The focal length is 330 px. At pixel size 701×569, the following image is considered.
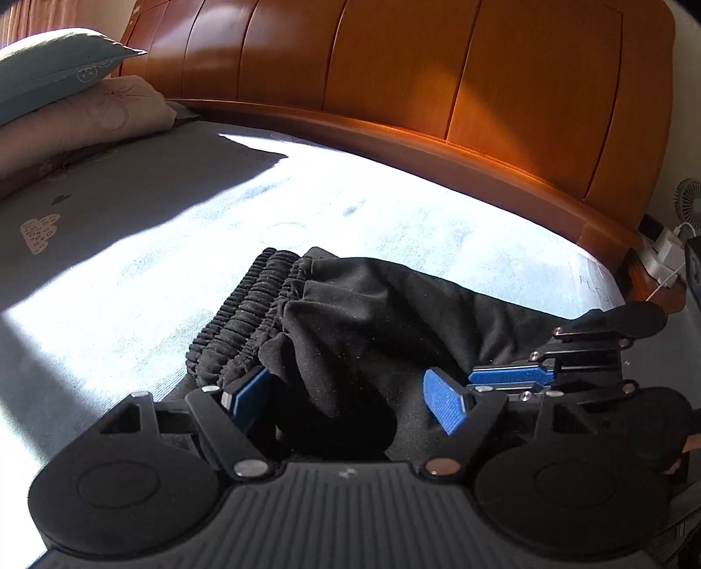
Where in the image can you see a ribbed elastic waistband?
(246, 315)

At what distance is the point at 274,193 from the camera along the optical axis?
475 millimetres

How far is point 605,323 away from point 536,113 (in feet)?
1.415

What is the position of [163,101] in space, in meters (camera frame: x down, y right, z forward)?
(-0.514, -0.494, 0.654)

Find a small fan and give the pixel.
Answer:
(688, 199)

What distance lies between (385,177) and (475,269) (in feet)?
0.993

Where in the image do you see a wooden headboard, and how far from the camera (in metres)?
(438,79), 0.491 metres

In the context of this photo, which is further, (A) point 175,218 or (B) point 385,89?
(B) point 385,89

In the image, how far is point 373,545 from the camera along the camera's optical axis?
42 millimetres

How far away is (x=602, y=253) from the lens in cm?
44.2

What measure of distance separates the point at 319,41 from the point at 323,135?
234 millimetres

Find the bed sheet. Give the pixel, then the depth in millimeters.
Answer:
[394, 210], 477 millimeters

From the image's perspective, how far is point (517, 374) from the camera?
190 millimetres

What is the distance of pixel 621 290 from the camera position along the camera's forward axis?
0.411m

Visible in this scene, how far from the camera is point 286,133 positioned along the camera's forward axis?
68.6 cm

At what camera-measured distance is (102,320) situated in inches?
9.29

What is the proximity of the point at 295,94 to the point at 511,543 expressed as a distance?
2.641ft

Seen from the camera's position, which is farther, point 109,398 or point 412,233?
point 412,233

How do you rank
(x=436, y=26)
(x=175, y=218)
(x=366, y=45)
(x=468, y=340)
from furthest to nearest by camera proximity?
(x=366, y=45) > (x=436, y=26) > (x=175, y=218) > (x=468, y=340)

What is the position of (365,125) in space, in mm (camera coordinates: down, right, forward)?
(-336, 34, 589)

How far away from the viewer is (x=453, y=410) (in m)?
0.104
